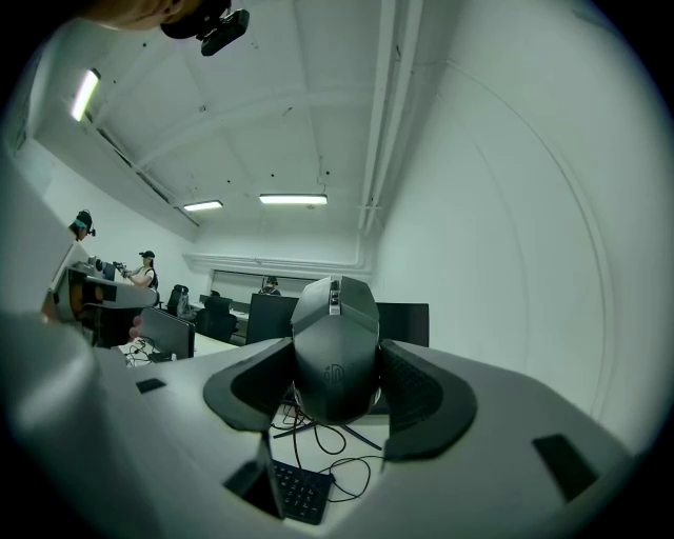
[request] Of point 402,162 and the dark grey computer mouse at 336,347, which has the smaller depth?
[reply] The dark grey computer mouse at 336,347.
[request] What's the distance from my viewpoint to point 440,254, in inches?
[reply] Around 41.6 in.
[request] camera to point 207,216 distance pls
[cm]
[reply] 415.2 cm from the camera.
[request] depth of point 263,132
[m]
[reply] Estimated at 1.895 m.
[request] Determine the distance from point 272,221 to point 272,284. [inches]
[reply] Straight line: 77.6 in.
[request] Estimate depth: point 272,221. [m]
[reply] Somewhere near 4.036 m.
